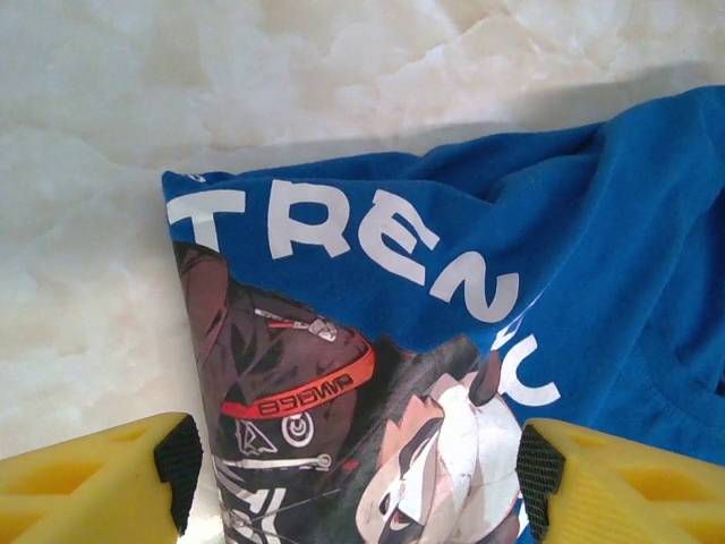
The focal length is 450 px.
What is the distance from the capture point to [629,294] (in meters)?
0.205

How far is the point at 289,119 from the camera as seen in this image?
0.572 ft

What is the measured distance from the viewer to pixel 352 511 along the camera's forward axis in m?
0.150

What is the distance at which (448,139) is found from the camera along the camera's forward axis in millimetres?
201

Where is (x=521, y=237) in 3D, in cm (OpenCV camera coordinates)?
(6.8, -1.6, 18.1)

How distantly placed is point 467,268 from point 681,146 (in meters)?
0.138

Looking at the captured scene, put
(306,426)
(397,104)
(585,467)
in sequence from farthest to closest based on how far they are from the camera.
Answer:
(397,104) > (306,426) > (585,467)

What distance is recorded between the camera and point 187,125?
16.1 cm

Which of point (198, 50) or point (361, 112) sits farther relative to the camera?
point (361, 112)

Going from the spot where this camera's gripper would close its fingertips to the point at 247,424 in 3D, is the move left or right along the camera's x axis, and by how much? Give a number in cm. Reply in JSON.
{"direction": "left", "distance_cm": 3.6}

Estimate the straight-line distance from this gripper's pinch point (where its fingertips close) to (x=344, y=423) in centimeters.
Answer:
5.6

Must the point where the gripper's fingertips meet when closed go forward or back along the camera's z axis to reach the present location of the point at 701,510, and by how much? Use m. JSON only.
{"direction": "back", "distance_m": 0.035}

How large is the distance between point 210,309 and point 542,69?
7.65 inches

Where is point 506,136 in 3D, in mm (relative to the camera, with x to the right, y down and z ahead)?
(69, -63, 202)

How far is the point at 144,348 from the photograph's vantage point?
0.158m

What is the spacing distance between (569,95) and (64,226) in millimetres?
234

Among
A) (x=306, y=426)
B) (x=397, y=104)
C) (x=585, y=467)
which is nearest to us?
(x=585, y=467)

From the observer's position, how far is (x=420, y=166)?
0.187m

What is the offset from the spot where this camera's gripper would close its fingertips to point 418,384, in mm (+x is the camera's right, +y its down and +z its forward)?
(21, 4, 61)

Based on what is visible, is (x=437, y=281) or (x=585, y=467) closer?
(x=585, y=467)

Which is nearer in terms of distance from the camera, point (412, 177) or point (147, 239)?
point (147, 239)

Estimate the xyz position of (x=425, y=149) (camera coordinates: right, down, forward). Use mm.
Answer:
(31, -56, 197)

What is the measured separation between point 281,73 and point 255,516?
0.161m

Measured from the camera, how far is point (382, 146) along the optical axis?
0.189 meters

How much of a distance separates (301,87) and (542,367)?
152 millimetres

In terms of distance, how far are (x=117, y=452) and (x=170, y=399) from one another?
0.309 feet

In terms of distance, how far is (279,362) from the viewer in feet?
0.483
